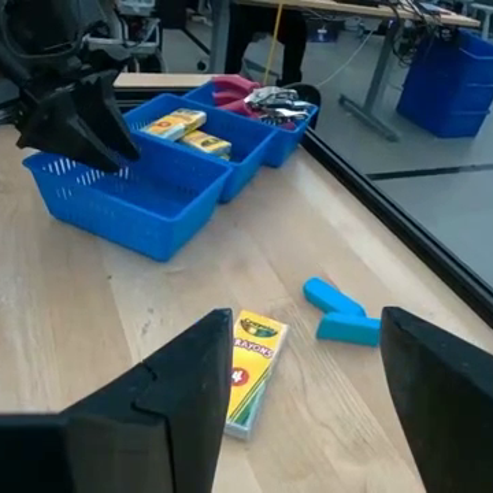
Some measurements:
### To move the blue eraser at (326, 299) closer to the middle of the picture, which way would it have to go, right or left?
Left

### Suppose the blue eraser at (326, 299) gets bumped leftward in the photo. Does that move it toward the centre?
Yes

